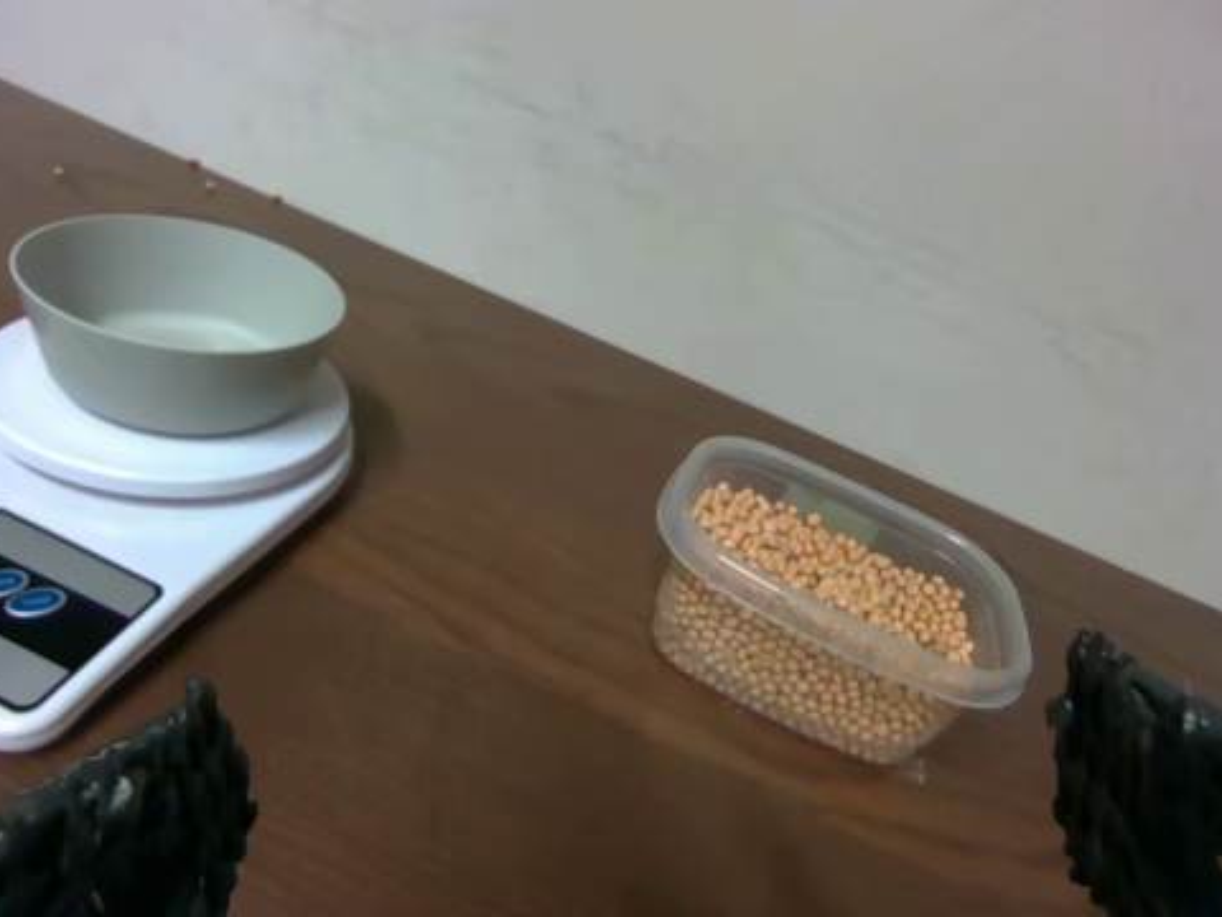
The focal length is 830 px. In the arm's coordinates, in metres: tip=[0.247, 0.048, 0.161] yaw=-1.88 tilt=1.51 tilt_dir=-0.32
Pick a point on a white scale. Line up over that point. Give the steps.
White scale: pixel (36, 531)
Where the gripper would land: below the image
Gap right in the image: about -0.165 m
Gap up in the image: about 0.164 m
Image right, in the arm's axes = (cos(yaw), sin(yaw)) = (cos(-1.88), sin(-1.88)) = (-0.304, -0.953)
Image up, in the arm's axes = (-sin(yaw), cos(yaw)) = (0.953, -0.304)
Move = gap right * image right + gap up * image up = -0.165 * (-0.304, -0.953) + 0.164 * (0.953, -0.304) = (0.206, 0.107) m
Target = tip + move = (0.247, 0.048) + (0.206, 0.107) = (0.453, 0.155) m
Length of the move = sqrt(0.206^2 + 0.107^2) = 0.232 m
Lined up already (within 0.02 m)? 0.232 >= 0.02, so no
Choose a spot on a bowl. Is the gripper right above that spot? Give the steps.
Bowl: pixel (184, 314)
Where the gripper would land: below the image
Gap right in the image: about -0.180 m
Gap up in the image: about 0.293 m
Image right, in the arm's axes = (cos(yaw), sin(yaw)) = (cos(-1.88), sin(-1.88)) = (-0.304, -0.953)
Image up, in the arm's axes = (-sin(yaw), cos(yaw)) = (0.953, -0.304)
Move = gap right * image right + gap up * image up = -0.180 * (-0.304, -0.953) + 0.293 * (0.953, -0.304) = (0.334, 0.082) m
Target = tip + move = (0.247, 0.048) + (0.334, 0.082) = (0.581, 0.130) m
Length of the move = sqrt(0.334^2 + 0.082^2) = 0.344 m
Lined up (within 0.02 m)? 0.344 >= 0.02, so no
